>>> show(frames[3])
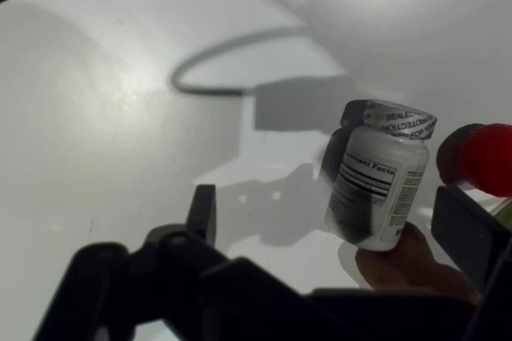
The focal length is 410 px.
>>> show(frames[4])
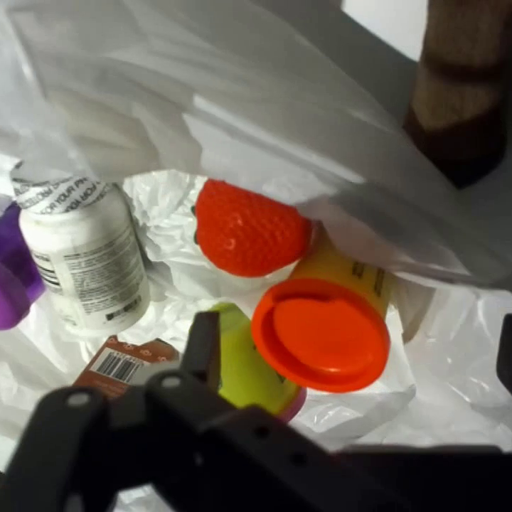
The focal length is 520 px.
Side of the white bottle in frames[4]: left.
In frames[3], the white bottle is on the right.
